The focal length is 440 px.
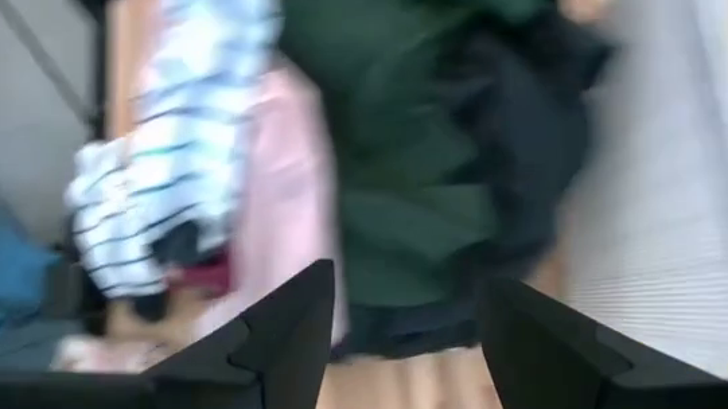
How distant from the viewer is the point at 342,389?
37.2cm

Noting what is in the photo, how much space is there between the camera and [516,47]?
25.9cm

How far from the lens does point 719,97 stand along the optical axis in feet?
0.78

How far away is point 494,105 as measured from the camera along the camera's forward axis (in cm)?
24.4

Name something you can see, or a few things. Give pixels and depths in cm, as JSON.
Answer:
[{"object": "green cloth", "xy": [396, 136], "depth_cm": 23.4}]

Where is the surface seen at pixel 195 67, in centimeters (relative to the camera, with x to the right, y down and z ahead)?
(-8.5, -6.9, 22.3)

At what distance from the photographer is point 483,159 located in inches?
9.54

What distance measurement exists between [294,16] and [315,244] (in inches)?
4.68

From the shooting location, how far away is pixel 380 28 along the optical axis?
23.2cm

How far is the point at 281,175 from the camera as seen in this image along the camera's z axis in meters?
0.23

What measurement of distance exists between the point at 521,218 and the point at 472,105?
68 mm

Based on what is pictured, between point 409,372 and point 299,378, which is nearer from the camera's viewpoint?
point 299,378

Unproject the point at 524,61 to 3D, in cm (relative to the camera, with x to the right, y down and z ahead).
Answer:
(9.3, -8.3, 25.7)

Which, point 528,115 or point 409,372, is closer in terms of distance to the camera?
point 528,115

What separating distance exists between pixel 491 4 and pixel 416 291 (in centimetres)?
16.1

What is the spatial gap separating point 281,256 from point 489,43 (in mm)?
167

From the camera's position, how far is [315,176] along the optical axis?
0.751 ft

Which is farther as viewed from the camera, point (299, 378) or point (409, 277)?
point (409, 277)
